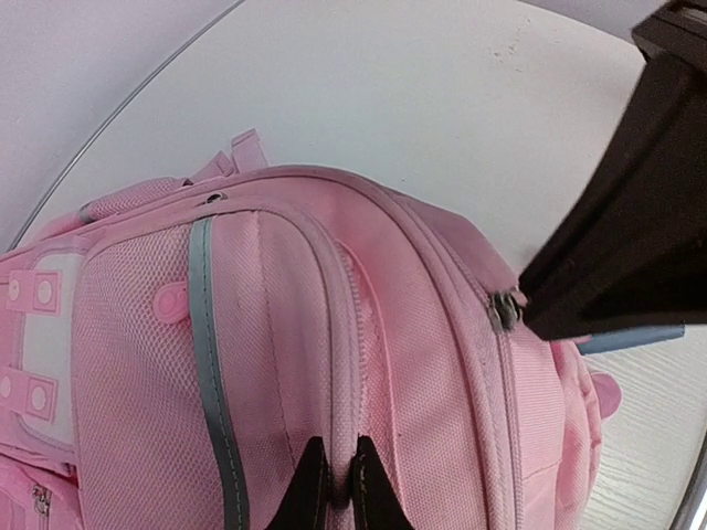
I'm trying to tell which is farther from the camera, the point at [615, 112] or the point at [149, 35].
the point at [149, 35]

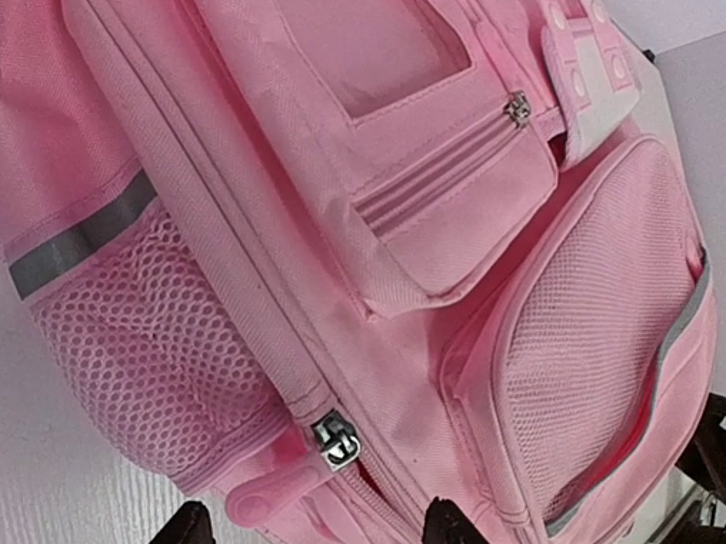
I'm trying to tell which is farther from the camera, the point at [655, 70] or the point at [283, 7].
the point at [655, 70]

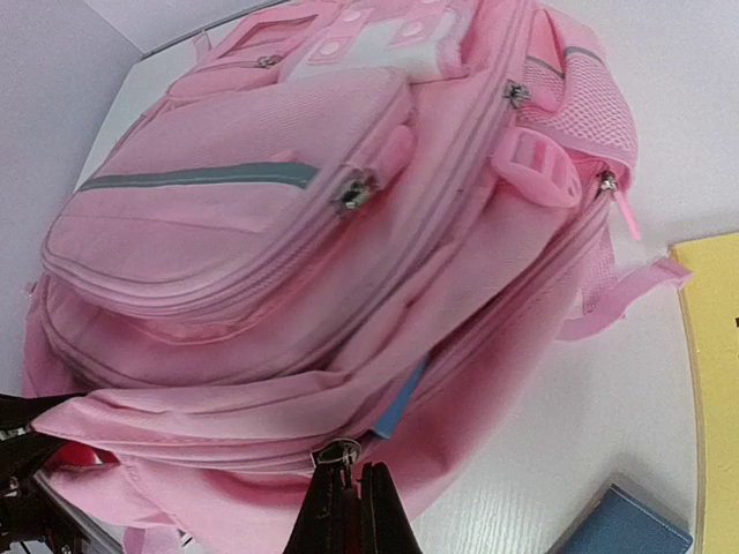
I'm trying to tell which is farther from the camera, the point at [146, 277] or the point at [126, 232].
the point at [126, 232]

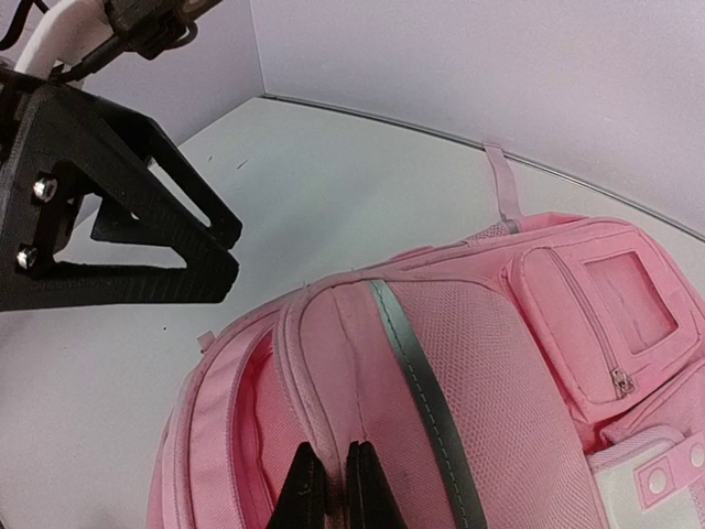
I'm trying to tell which is farther from the camera, the point at [637, 240] or the point at [155, 112].
the point at [155, 112]

